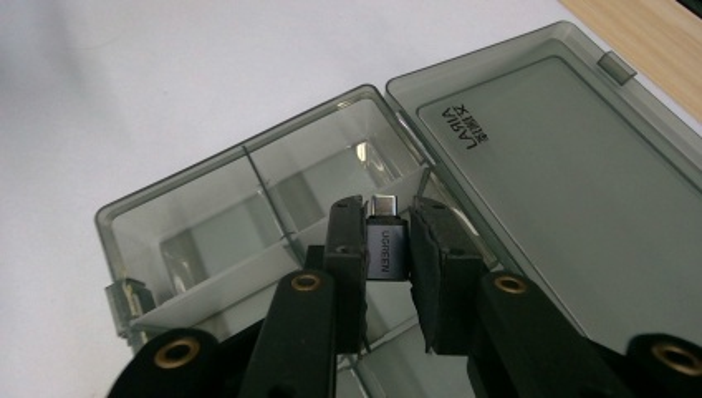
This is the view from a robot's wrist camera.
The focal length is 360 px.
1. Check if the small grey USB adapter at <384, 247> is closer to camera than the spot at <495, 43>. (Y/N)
Y
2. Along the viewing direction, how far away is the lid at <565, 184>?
18.3 cm
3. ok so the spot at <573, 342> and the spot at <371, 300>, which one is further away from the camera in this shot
The spot at <371, 300>
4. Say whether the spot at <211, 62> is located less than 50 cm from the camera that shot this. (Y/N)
Y
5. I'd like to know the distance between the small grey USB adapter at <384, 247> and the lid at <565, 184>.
13.9 cm
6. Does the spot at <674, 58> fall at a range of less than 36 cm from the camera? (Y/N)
Y
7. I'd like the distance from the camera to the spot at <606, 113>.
19.7 cm
